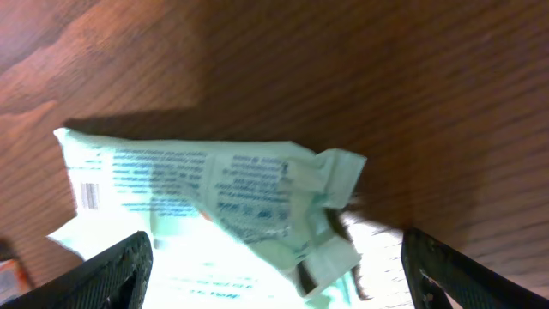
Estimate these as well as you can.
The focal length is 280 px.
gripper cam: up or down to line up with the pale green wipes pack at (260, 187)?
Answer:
Up
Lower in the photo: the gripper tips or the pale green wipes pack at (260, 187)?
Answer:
The gripper tips
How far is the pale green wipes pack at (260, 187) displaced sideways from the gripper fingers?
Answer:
Left: 0.003 metres
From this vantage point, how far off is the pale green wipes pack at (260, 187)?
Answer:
0.087 metres
